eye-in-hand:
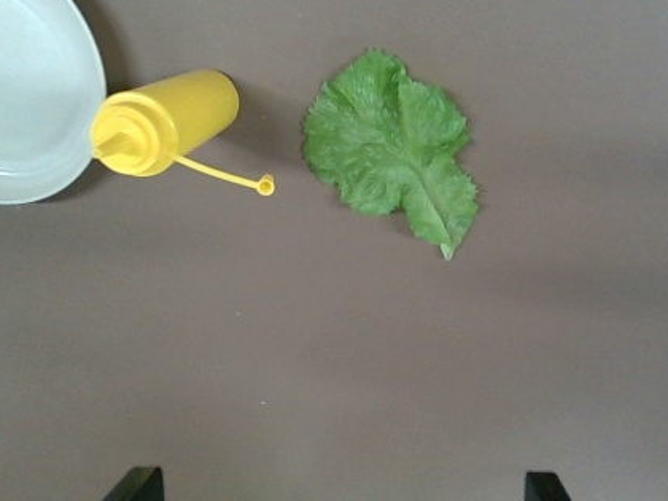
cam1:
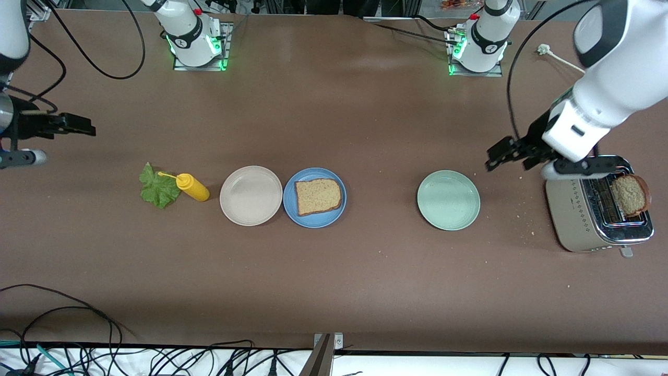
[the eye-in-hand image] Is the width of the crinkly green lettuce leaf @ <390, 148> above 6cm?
Yes.
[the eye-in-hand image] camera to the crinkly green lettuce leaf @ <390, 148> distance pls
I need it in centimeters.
46.4
